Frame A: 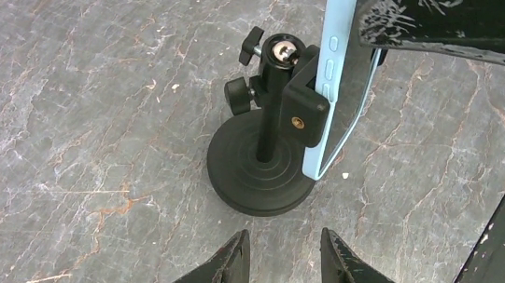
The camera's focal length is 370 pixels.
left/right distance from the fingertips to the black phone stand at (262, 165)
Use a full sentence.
To line the gripper up with the black phone stand at (262, 165), it needs to move 2.4cm left.
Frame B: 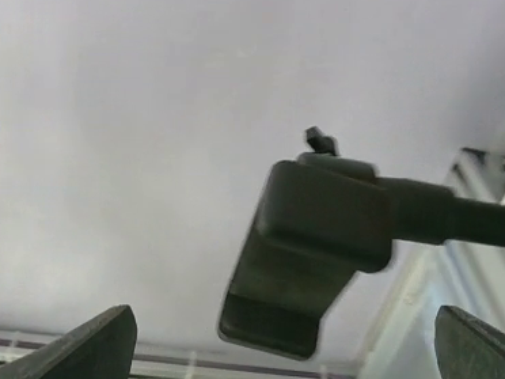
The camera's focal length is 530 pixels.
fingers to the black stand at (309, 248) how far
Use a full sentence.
The separation between the fingertips and the black stand at (309, 248) measures 2.3cm.
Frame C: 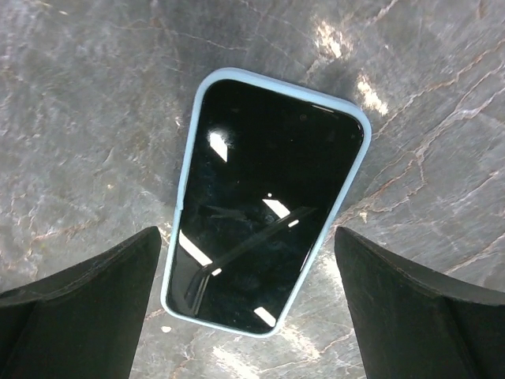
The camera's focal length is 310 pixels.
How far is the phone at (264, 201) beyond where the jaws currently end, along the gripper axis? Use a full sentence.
The approach-axis offset between the TCP and the phone at (264, 201) is 1.1cm.
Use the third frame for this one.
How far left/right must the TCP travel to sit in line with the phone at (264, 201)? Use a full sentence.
I need to move sideways to line up with the phone at (264, 201), and the move is 0.9cm right.
